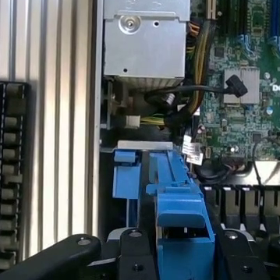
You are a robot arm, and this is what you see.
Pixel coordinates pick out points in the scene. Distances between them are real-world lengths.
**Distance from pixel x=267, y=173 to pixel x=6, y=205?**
Roughly 0.333 meters

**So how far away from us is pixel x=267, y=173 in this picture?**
Roughly 0.401 meters

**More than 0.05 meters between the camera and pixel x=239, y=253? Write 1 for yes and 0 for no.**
1

